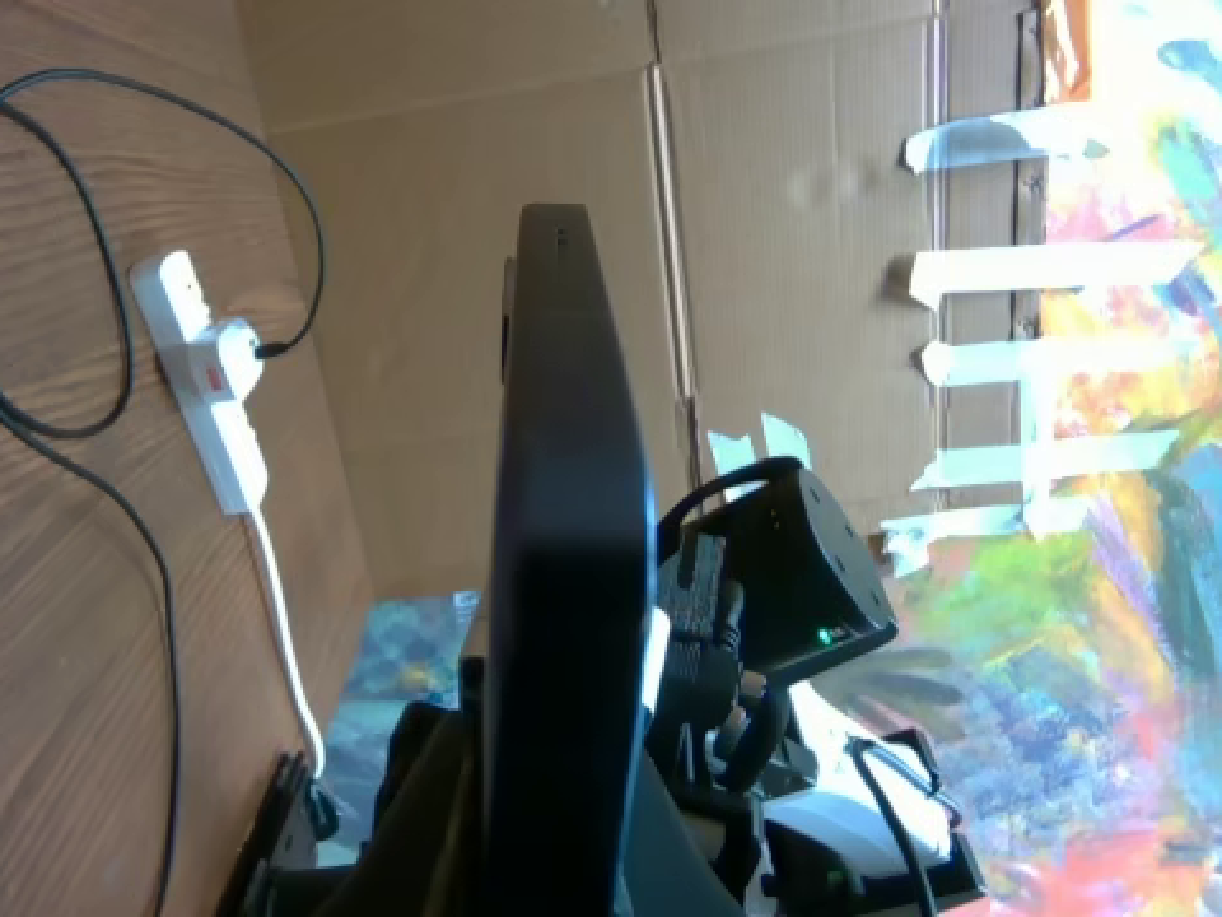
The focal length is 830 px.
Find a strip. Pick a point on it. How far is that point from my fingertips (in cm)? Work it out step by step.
Where the fingertips would meet: at (495, 753), depth ≈ 9.5 cm
Strip: at (1065, 266), depth ≈ 97.0 cm
Ahead = object depth - fingertip depth = 97.0 - 9.5 = 87.5 cm
Right of the fingertips ≈ 66.6 cm
Down from the fingertips ≈ -26.3 cm
Total distance = √(ahead² + right² + down²) = √(87.5² + 66.6² + (-26.3)²) = 113.1 cm
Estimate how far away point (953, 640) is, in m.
1.142
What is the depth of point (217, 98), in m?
0.791
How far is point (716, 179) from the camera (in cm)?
94.0
